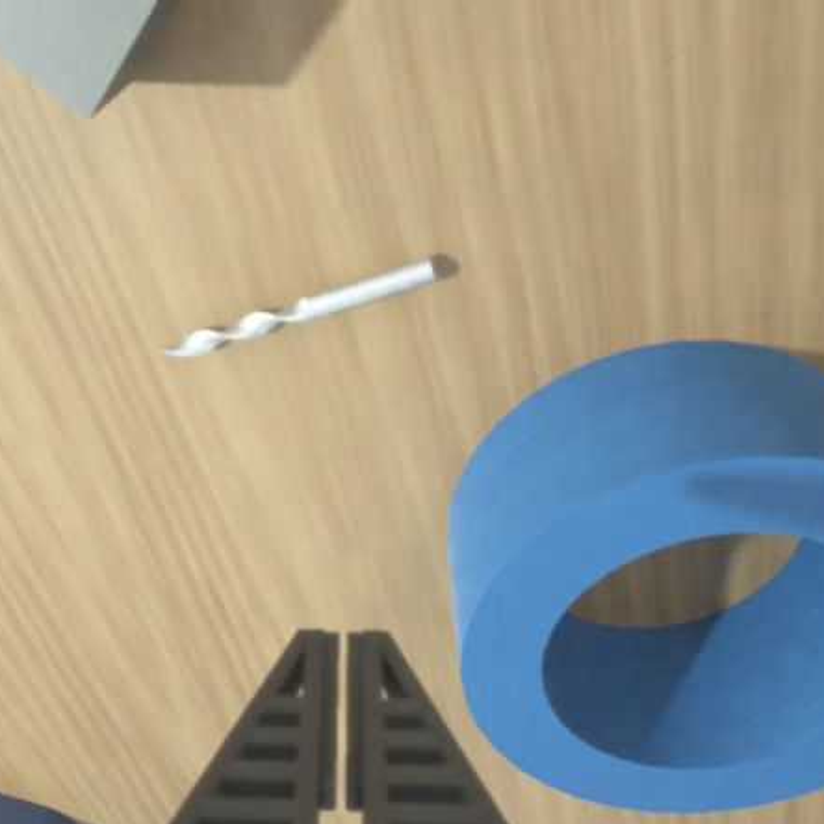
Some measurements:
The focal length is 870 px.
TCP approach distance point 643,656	4 in
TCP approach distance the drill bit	4 in
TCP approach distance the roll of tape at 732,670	3 in
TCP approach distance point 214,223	4 in
